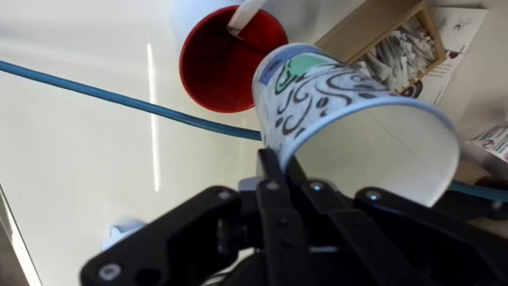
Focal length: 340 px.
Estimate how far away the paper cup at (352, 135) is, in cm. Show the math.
True span ≈ 12.2 cm
Edges: (252, 84), (448, 184)
Span in the image = √((448 − 252)² + (184 − 84)²) = 220 px
Depth = focal length × true span / span in the image = 340 × 12.2 / 220 = 18.9 cm
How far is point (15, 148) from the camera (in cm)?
38.9
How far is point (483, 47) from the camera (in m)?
0.433
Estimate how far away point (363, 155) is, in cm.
20.4
